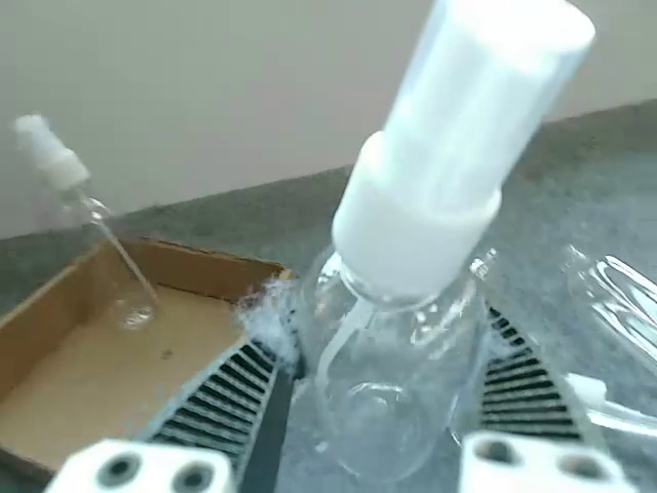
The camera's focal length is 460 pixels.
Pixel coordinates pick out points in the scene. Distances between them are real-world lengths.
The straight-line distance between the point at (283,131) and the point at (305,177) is 5.3 cm.
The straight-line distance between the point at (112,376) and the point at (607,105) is 58.7 cm.
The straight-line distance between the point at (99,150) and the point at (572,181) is 43.3 cm.
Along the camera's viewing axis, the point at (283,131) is 45.8 cm out.
